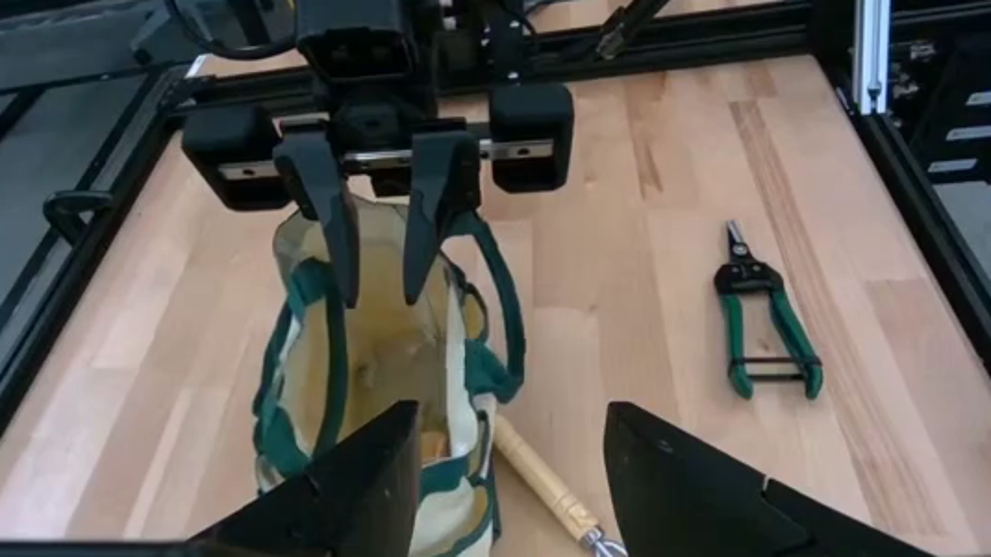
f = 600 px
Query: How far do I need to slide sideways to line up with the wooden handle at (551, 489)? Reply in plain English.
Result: To be in line with the wooden handle at (551, 489), the fingertips should slide 48 millimeters to the right.
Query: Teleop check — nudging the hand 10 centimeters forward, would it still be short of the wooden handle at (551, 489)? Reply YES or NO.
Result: YES
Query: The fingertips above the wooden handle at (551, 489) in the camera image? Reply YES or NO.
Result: YES.
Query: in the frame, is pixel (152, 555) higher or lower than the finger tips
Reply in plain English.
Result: Pixel (152, 555) is lower in the frame.
